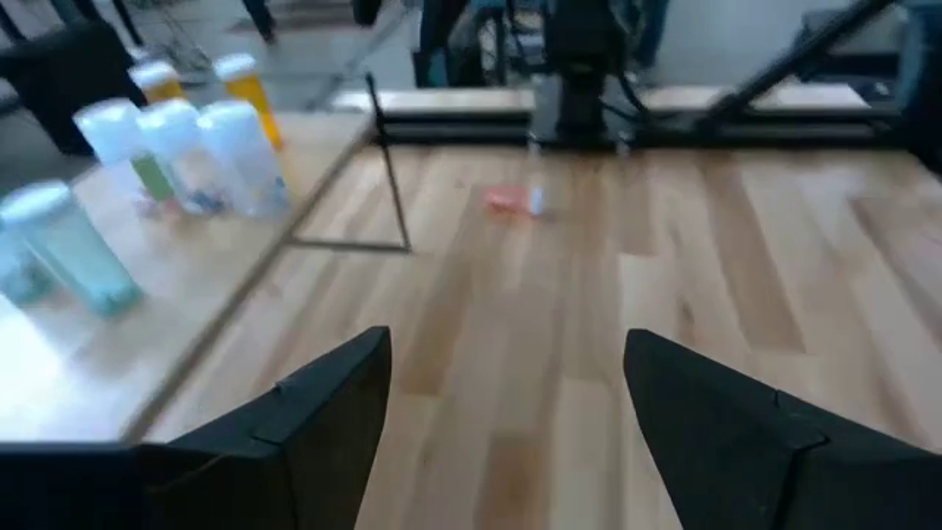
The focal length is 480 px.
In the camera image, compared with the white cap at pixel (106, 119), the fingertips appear lower.
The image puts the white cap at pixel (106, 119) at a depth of 274 millimeters.
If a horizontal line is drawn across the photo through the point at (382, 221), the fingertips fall below it.
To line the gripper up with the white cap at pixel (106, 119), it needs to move 224 millimeters left.
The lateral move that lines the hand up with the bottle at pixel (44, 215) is 196 millimeters left.
